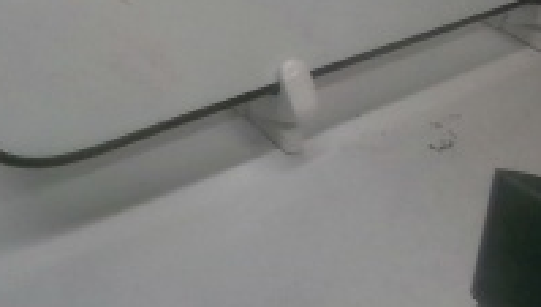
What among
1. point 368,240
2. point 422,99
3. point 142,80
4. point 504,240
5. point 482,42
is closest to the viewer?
point 504,240

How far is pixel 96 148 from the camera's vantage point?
0.180 metres

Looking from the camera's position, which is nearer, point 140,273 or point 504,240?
point 504,240

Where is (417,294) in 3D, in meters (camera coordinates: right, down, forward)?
(0.045, 0.045, 0.200)

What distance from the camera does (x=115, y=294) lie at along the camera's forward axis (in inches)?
6.84

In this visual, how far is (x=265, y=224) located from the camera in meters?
0.208

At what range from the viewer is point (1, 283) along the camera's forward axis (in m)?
0.167

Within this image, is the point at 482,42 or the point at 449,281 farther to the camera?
the point at 482,42

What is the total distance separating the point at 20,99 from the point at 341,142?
0.131 meters

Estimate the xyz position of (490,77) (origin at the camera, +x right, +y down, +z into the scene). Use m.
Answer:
(0.101, -0.036, 0.305)

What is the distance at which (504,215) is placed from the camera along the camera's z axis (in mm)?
96

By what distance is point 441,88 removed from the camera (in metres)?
0.290

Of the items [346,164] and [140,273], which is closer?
[140,273]

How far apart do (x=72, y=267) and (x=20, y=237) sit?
21 mm

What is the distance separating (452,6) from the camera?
27.7 cm

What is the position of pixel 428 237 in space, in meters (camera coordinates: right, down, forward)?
(0.053, 0.029, 0.219)

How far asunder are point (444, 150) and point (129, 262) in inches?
5.49

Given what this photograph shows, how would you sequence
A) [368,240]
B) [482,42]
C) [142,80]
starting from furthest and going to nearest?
[482,42]
[368,240]
[142,80]

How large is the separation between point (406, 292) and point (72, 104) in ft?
0.398

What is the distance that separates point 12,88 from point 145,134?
4.5 cm

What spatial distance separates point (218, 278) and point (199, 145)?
0.061 metres

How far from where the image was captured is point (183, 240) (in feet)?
0.639

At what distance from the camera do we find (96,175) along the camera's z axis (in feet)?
0.676
